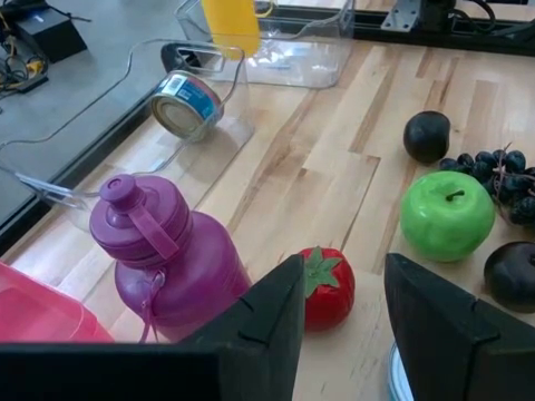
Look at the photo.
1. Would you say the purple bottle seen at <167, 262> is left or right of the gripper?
left
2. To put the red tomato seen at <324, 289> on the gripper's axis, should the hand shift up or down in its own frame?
down
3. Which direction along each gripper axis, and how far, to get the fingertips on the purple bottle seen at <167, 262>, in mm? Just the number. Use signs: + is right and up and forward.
[-86, -36, 67]
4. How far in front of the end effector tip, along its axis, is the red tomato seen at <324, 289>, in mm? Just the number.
139
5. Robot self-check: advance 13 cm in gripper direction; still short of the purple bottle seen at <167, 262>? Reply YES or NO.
NO.
